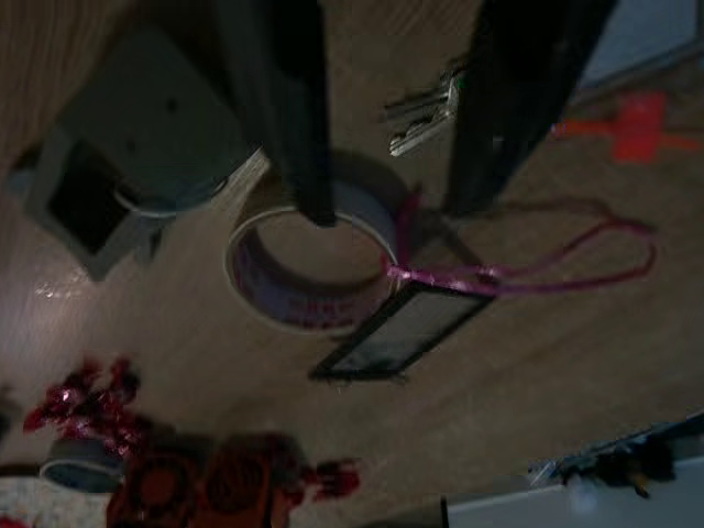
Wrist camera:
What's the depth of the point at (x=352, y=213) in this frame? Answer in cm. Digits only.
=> 19.7
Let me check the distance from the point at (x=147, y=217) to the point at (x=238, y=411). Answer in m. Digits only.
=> 0.278
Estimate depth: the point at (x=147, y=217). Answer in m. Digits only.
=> 0.173
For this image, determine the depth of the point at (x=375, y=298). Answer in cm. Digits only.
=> 25.3
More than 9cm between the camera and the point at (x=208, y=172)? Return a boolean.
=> true
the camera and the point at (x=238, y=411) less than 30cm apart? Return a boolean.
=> false
